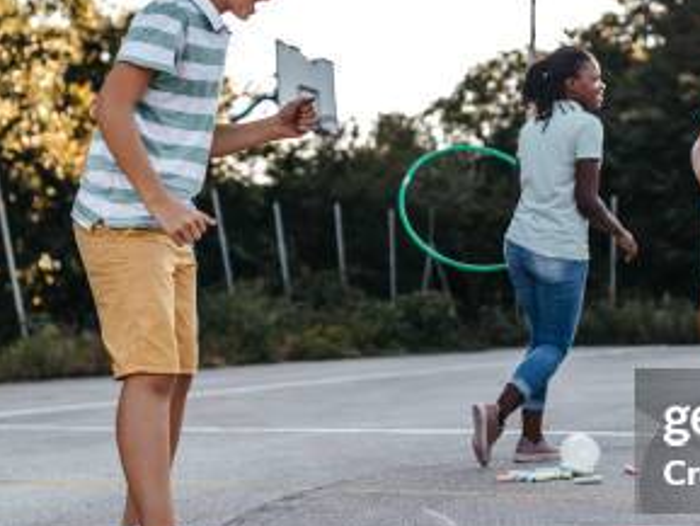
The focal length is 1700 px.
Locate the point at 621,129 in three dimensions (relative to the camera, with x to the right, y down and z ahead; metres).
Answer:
(5.10, -2.51, 31.85)

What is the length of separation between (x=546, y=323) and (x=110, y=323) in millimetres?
3000

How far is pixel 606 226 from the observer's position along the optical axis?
23.5 ft

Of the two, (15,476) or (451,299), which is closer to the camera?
(15,476)

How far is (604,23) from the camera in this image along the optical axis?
3614 cm

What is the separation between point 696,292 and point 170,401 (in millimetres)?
23973

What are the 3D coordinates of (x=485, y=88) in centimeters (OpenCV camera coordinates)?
(343, -441, 4303)

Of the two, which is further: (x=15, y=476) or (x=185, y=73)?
(x=15, y=476)

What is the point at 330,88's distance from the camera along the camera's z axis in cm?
546

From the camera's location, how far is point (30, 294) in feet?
80.1

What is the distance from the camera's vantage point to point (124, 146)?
4577mm

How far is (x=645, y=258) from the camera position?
29.3 meters

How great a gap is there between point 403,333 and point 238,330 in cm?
348

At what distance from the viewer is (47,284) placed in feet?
81.7

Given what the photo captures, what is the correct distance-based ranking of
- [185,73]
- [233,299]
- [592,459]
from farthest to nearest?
[233,299] → [592,459] → [185,73]

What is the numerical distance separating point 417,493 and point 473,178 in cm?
2256

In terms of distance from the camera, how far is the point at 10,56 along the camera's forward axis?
24.1m

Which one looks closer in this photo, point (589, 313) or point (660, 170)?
point (589, 313)

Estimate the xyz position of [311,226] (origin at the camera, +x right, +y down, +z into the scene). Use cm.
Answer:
(-64, -60, 2844)

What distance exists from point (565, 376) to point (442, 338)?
10.4 meters

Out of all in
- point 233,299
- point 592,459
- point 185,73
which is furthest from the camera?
point 233,299

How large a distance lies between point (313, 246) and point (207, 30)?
23.5 meters

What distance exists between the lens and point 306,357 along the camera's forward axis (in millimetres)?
21719
